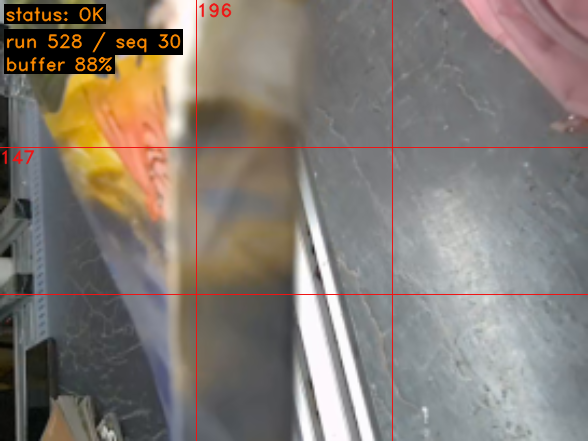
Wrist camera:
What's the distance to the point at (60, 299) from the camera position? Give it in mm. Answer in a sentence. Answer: In camera coordinates, the point at (60, 299) has a depth of 665 mm.
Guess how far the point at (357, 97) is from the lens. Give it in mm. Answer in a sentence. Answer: The camera is separated from the point at (357, 97) by 377 mm.
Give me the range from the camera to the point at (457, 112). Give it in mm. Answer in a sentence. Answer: The point at (457, 112) is at a depth of 325 mm.
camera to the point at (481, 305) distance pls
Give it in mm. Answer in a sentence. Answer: The distance between the camera and the point at (481, 305) comes out to 305 mm.
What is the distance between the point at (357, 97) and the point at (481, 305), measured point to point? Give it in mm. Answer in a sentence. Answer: The segment joining the point at (357, 97) and the point at (481, 305) has a length of 155 mm.
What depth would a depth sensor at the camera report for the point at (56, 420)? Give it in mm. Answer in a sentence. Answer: Relative to the camera, the point at (56, 420) sits at a depth of 549 mm.
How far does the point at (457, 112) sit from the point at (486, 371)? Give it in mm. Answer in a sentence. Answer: The 3D distance between the point at (486, 371) and the point at (457, 112) comes to 138 mm.
